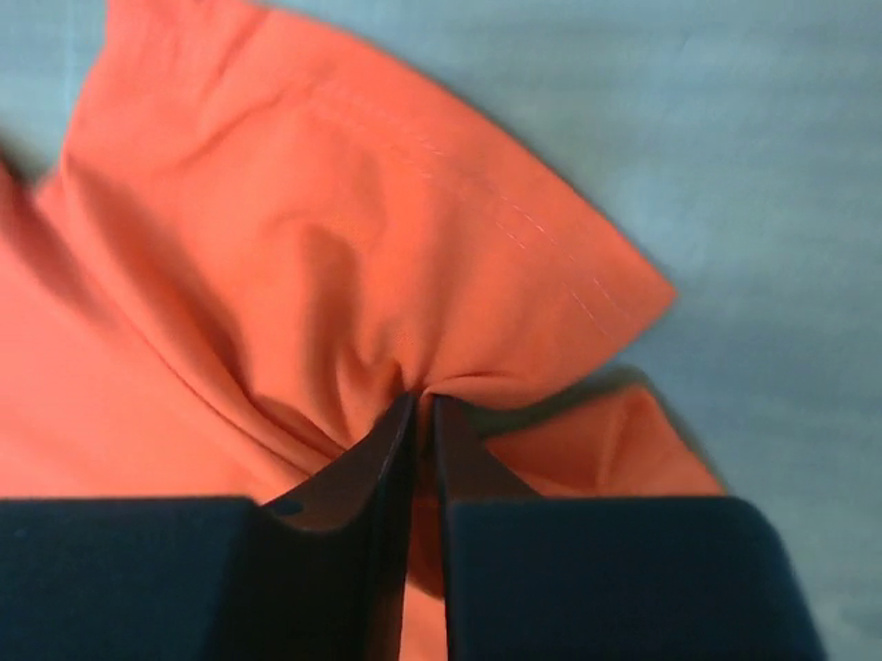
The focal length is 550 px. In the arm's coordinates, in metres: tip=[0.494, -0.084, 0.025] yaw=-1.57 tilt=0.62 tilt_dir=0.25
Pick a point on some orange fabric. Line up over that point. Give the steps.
Orange fabric: pixel (277, 234)
Going straight down, the gripper lands at: (425, 404)
Gap right in the picture ≈ -0.037 m
Gap up in the picture ≈ 0.046 m
Picture right, in the arm's axes = (cos(yaw), sin(yaw)) = (cos(-1.57), sin(-1.57)) = (0.001, -1.000)
Picture up, in the arm's axes = (-sin(yaw), cos(yaw)) = (1.000, 0.001)
Move = gap right × picture right + gap up × picture up = -0.037 × (0.001, -1.000) + 0.046 × (1.000, 0.001) = (0.046, 0.037) m
Goal = tip + move = (0.494, -0.084) + (0.046, 0.037) = (0.540, -0.047) m
Length of the move = √(0.046² + 0.037²) = 0.059 m
Already lined up (within 0.02 m)? 0.059 ≥ 0.02, so no
